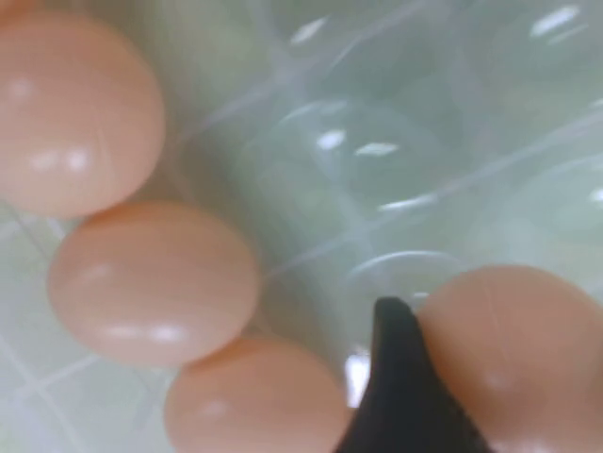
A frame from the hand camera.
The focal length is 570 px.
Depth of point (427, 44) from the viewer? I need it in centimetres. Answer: I'd estimate 15.2 centimetres.
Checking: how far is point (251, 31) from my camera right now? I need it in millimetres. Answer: I'd estimate 153 millimetres.
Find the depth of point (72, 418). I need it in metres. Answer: About 0.202 metres.
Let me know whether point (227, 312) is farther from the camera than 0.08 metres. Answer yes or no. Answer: yes
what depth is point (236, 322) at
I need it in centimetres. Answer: Roughly 14.9 centimetres from the viewpoint.
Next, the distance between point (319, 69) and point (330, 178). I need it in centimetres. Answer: I get 3.1 centimetres.
